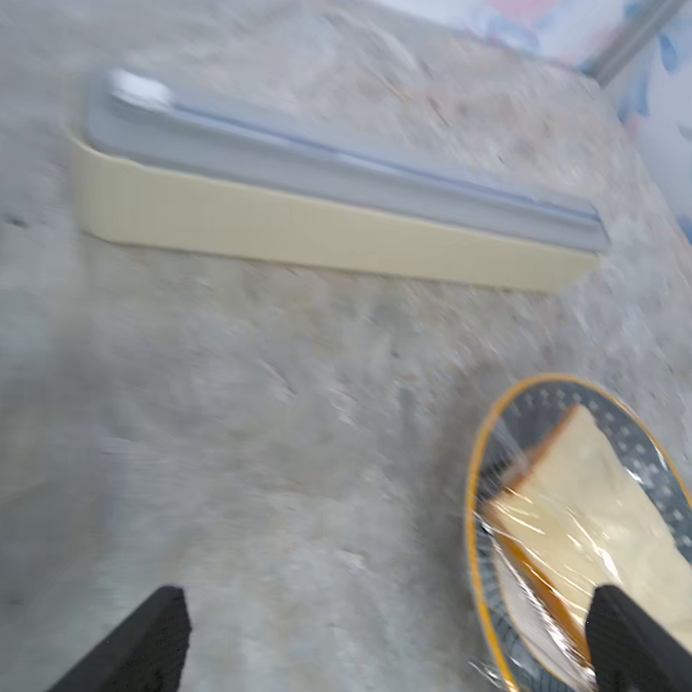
1. Camera view: the plate at [672, 492] left or right of the gripper?
right
2. How much more forward travel do the fingers need to be level with the plate at [672, 492]? Give it in m.
0.183 meters
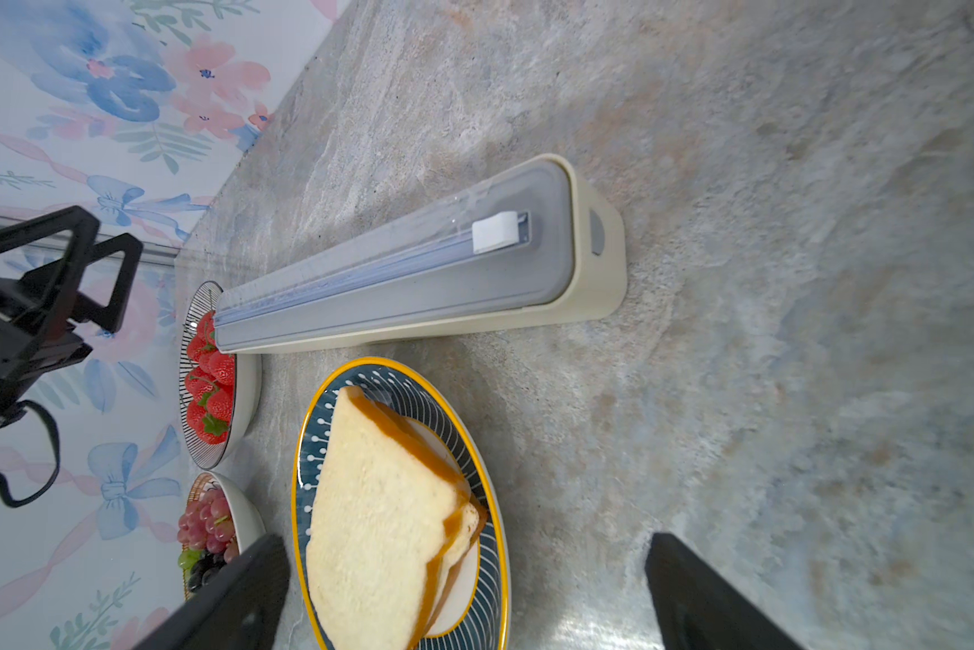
3. Camera view: the long cream box at [402, 281] left or right of the gripper?
left
4. How much more forward travel do the fingers need to be level with the white slider at [497, 232]? Give it in m.
0.082 meters
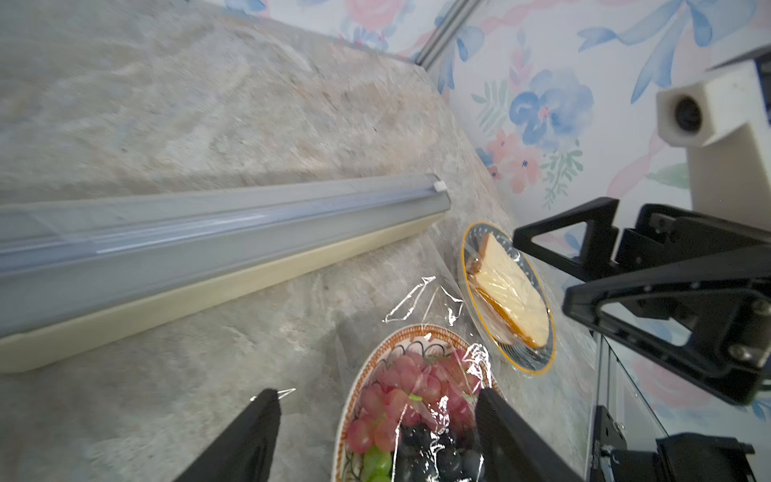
5. Camera view: the sandwich at [513, 292] left or right of the gripper?
right
6. How much more forward travel do the fingers need to be level with the red grapes at [400, 376]? Give it in m.
0.082 meters
